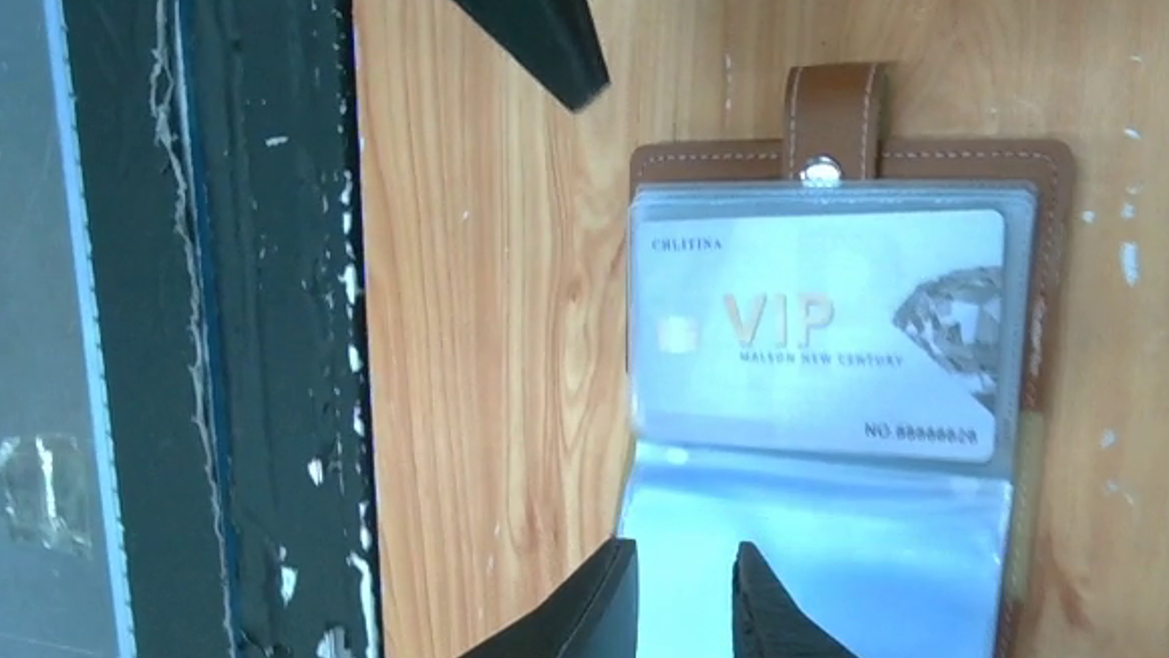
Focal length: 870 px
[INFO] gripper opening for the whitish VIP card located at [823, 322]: 2.1 inches.
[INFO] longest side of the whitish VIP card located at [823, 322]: 3.6 inches.
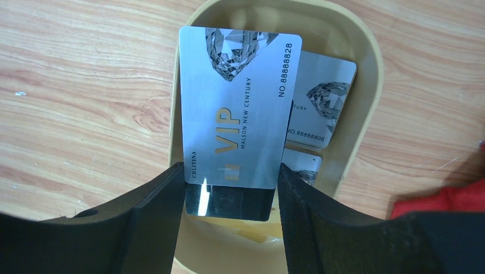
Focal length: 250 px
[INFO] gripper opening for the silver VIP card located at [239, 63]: 2.1 inches.
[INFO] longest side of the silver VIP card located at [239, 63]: 3.1 inches.
